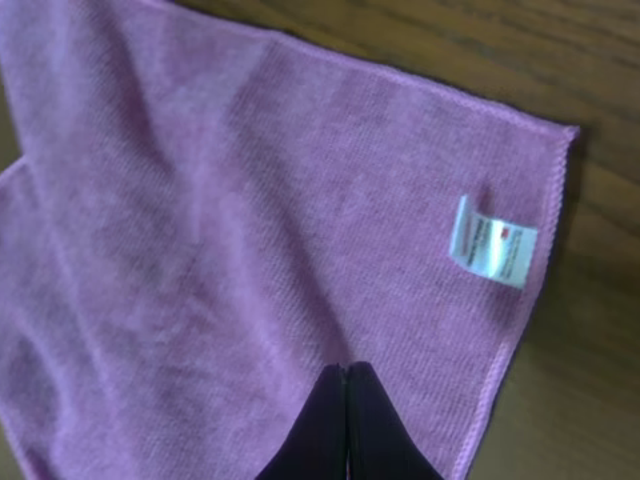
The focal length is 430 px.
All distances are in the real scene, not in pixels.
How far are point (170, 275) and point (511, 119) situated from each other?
0.155m

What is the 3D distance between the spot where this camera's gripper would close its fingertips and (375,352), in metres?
0.071

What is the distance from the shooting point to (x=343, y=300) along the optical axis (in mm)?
170

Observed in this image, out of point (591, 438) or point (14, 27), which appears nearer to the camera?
point (591, 438)

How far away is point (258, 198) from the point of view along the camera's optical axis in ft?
0.602

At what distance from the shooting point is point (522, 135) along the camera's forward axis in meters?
0.151

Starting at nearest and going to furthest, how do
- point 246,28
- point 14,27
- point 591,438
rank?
point 591,438
point 246,28
point 14,27

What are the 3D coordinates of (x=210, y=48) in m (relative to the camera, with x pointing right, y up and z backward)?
(-0.050, 0.087, -0.198)

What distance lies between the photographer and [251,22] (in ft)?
0.631

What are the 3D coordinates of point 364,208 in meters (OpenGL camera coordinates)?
(0.018, 0.012, -0.169)

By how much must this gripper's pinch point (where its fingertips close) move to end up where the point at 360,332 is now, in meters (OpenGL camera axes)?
(0.011, -0.001, -0.072)

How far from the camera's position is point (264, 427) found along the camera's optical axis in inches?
6.99

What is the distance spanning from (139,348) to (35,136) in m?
0.114

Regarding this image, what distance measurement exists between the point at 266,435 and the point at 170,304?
70 mm

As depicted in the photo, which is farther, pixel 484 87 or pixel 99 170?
pixel 99 170

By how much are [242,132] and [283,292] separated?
73 mm

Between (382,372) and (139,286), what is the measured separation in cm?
11.5

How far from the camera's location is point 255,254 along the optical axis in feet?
0.583

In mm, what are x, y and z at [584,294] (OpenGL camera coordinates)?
(90, -18, -142)

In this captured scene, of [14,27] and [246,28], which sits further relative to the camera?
[14,27]

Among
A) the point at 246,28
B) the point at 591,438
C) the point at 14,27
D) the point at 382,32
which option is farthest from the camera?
the point at 14,27

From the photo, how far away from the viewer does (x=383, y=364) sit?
16.2cm

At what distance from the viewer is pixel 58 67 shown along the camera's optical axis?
8.71 inches

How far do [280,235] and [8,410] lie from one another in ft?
0.562

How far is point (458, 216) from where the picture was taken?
15.7 centimetres

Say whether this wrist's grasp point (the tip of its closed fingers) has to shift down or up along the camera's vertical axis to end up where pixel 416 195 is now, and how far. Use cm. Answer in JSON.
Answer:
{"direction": "up", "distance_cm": 5.1}

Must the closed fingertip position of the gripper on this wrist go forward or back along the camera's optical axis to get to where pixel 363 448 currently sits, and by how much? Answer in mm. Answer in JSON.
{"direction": "back", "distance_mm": 35}
